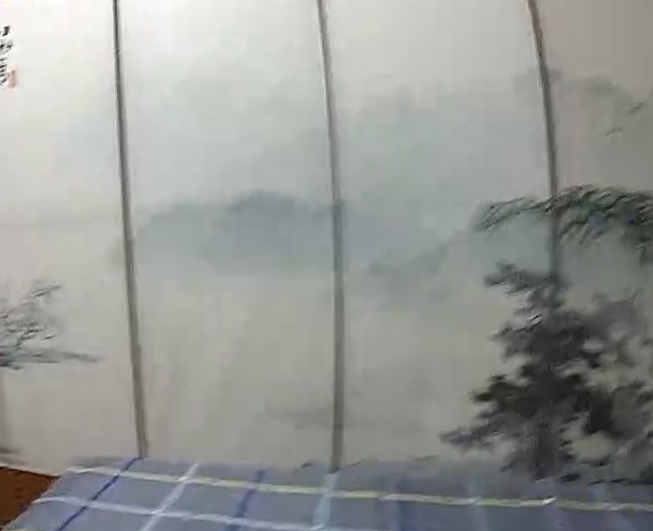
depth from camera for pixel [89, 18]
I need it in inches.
Depth: 52.7 inches.
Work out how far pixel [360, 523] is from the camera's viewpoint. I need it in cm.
Roughly 66.4 centimetres from the viewpoint.
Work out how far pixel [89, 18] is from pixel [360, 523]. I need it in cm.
Close to 134.3 centimetres.
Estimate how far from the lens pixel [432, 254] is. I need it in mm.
Roughly 1293 millimetres.
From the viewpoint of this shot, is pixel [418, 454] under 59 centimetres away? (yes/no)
no
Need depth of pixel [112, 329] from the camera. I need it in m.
That's 1.379 metres.
